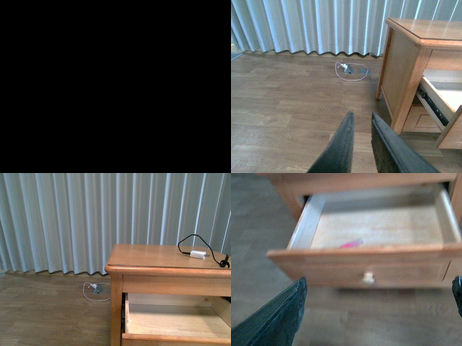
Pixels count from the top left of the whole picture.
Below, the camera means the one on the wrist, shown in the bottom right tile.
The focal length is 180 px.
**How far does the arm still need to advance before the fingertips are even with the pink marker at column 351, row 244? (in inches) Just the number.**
12.3

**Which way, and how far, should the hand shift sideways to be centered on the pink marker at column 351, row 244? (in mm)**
left 35

